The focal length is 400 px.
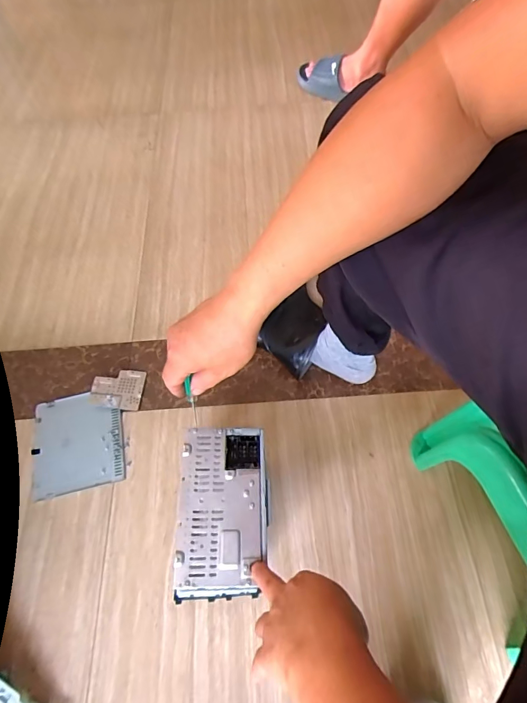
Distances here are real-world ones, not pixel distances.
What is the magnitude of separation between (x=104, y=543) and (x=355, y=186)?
0.63 metres

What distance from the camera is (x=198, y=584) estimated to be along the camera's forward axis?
43.5 centimetres

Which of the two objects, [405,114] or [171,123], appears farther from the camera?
[171,123]

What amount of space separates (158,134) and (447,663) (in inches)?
53.39

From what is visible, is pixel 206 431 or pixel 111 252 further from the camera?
pixel 111 252

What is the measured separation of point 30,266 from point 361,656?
0.97 metres

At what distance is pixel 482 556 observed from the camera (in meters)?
0.60

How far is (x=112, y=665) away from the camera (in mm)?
562

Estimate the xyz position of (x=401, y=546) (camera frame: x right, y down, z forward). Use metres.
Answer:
(0.214, 0.302, 0.623)

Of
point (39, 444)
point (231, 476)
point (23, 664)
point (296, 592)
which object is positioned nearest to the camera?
point (296, 592)

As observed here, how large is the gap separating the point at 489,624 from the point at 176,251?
2.873 ft

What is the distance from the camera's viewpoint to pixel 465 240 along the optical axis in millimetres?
342

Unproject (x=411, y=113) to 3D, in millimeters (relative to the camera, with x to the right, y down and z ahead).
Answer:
(97, -156, 263)

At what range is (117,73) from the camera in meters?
1.21

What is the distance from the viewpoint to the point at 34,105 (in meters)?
1.22

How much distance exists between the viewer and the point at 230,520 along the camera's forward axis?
0.47m

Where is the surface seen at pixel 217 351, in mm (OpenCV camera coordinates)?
(-41, 0, 365)

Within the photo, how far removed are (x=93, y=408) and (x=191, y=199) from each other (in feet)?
1.74

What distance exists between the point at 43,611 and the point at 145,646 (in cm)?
16.5

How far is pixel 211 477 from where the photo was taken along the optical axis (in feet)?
1.60

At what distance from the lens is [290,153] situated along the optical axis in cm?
116.3

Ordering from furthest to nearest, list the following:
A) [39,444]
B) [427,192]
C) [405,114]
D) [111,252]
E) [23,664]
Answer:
1. [111,252]
2. [39,444]
3. [23,664]
4. [427,192]
5. [405,114]

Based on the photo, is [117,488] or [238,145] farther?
[238,145]
